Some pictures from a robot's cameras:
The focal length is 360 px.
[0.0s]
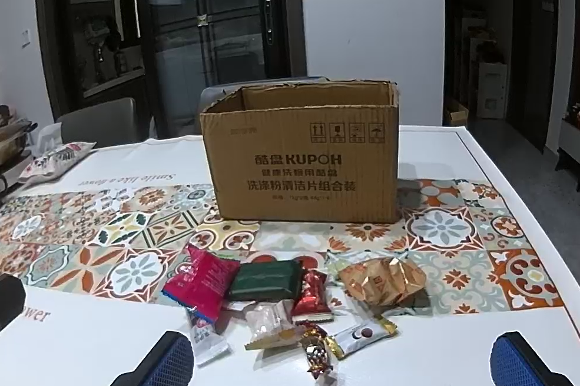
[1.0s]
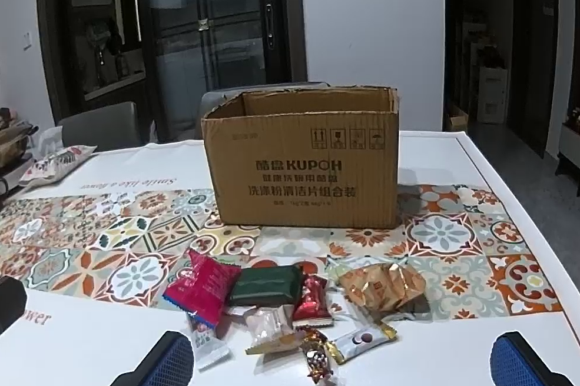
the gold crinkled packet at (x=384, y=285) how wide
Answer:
4.8 centimetres
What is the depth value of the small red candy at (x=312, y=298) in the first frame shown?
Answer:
31.9 centimetres
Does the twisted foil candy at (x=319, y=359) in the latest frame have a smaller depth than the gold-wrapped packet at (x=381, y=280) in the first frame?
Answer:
yep
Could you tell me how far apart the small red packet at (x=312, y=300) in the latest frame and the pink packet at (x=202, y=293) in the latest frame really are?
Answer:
10.0 centimetres
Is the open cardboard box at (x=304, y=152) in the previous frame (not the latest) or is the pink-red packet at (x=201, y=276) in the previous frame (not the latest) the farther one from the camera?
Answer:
the open cardboard box
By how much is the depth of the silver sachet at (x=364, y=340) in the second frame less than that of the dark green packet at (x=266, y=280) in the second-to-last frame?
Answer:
4.5 centimetres
